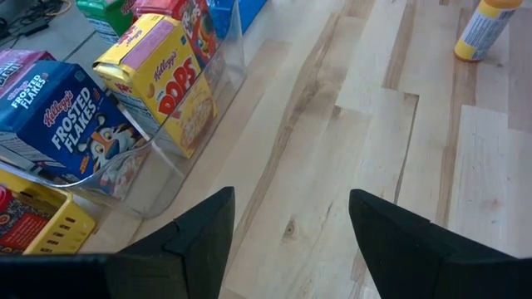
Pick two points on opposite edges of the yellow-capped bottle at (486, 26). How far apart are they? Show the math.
Actual size ≈ 3.6 cm
Edges: (471, 16), (498, 35)
Size in pixels = sqrt((498 - 471)^2 + (35 - 16)^2) = 33 px
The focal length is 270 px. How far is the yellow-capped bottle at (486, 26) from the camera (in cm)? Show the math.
Depth = focal length * actual size / size in pixels = 270 * 3.6 / 33 = 29.5 cm
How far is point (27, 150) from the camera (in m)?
0.197
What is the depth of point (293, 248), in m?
0.240
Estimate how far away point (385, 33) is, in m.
0.373
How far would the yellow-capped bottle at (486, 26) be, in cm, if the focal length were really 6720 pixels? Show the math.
Depth = focal length * actual size / size in pixels = 6720 * 3.6 / 33 = 733.1 cm
